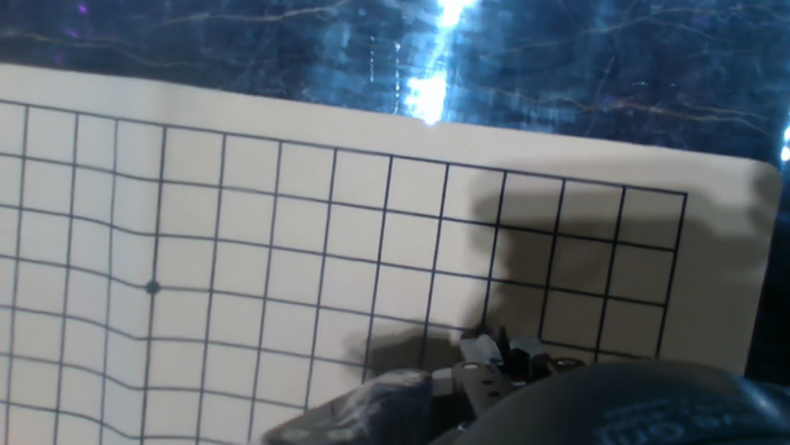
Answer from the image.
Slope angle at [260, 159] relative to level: 0°
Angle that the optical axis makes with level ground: 82°
